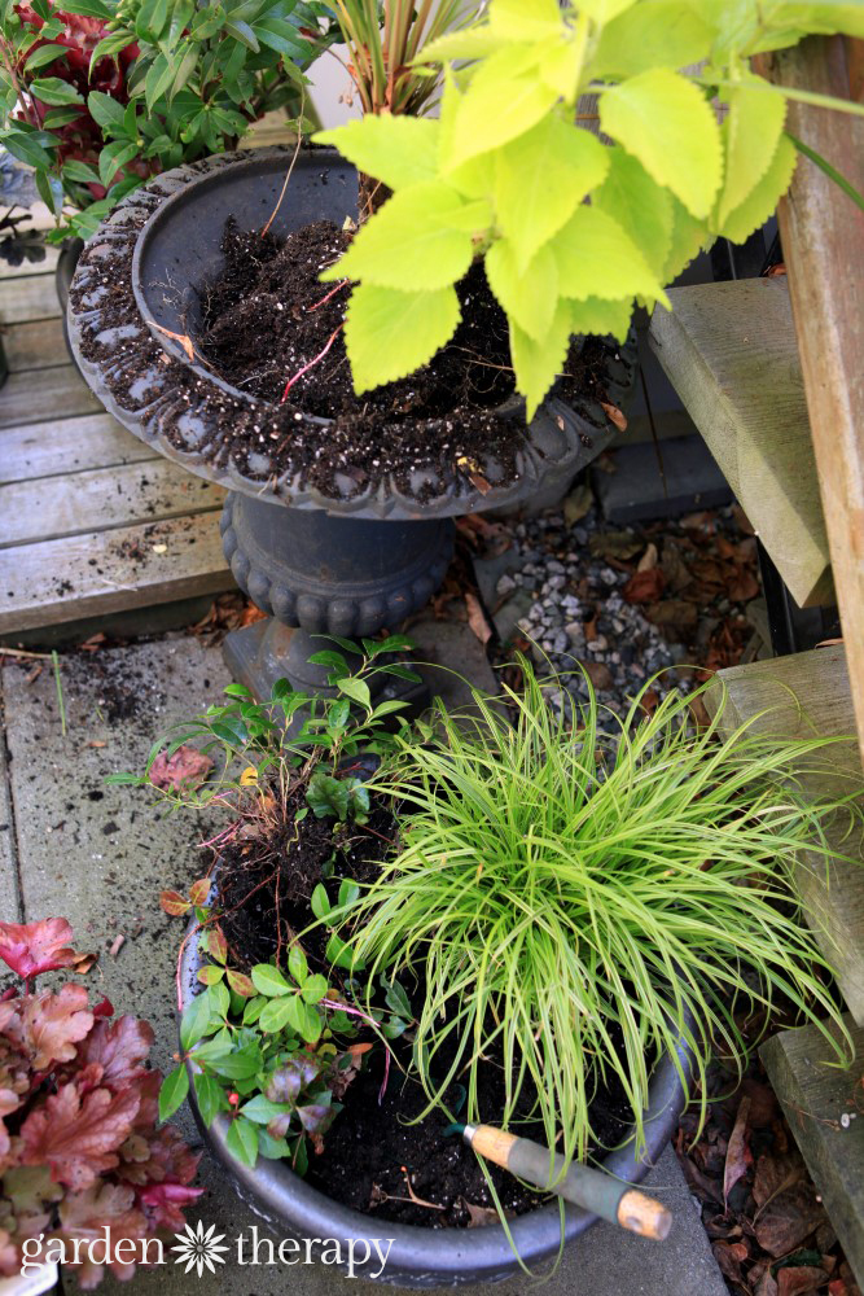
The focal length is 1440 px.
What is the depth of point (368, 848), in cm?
119.9
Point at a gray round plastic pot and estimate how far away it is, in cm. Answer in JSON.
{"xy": [430, 1243], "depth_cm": 100.8}
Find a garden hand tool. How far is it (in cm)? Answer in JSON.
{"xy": [569, 1182], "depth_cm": 99.1}
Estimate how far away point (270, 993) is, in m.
1.033
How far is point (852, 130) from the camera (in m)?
0.962
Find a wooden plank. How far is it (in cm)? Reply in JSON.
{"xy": [753, 414], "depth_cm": 107.1}
